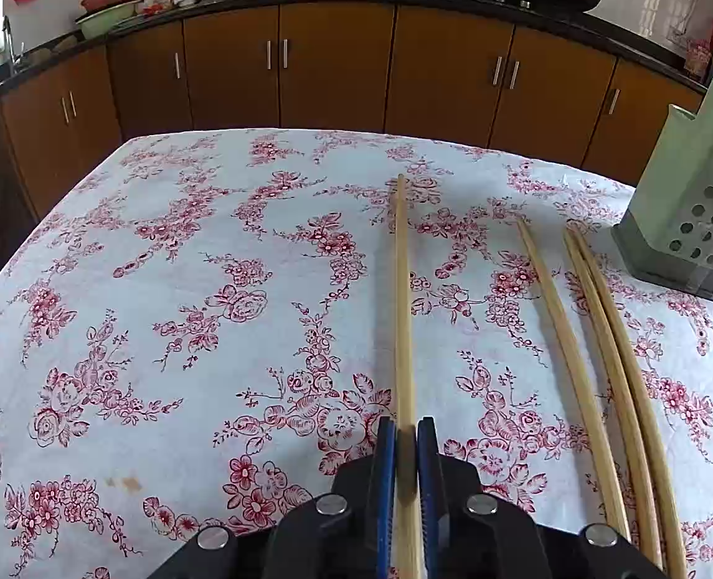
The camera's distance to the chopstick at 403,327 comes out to 158 mm.
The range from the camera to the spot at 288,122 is 1323 mm.
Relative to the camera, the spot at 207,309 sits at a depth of 167 mm.
